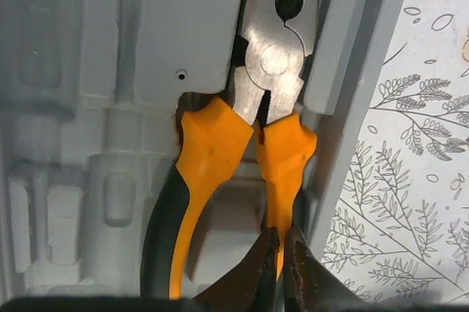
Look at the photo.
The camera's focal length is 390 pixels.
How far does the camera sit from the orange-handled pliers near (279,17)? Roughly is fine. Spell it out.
Ten centimetres
